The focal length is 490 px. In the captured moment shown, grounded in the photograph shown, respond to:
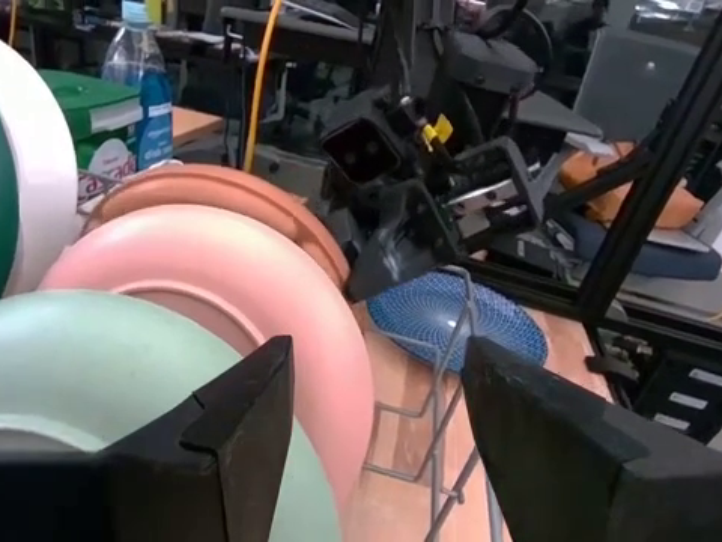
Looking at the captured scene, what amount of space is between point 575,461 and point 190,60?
2.208 metres

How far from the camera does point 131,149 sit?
1.804 ft

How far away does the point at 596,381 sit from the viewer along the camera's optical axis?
0.586m

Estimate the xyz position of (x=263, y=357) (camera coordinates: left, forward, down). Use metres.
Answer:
(0.019, 0.091, 0.016)

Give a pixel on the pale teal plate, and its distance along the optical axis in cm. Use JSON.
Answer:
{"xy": [18, 393], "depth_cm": 14.0}

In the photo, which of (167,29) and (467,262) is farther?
(167,29)

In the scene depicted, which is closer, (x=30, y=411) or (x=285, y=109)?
(x=30, y=411)

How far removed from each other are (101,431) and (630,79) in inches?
89.50

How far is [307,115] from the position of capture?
3.437 meters

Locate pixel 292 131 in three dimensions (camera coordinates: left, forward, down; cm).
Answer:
(49.9, 349.0, -100.2)

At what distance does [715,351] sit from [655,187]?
9.95 inches

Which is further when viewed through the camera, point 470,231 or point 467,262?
point 467,262

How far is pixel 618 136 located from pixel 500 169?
80.15 inches

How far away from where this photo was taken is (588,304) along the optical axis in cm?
69.3

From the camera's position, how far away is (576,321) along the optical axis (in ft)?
2.306

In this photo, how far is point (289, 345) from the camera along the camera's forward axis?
0.326 ft

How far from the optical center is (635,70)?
6.378ft

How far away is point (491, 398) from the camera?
0.090 m
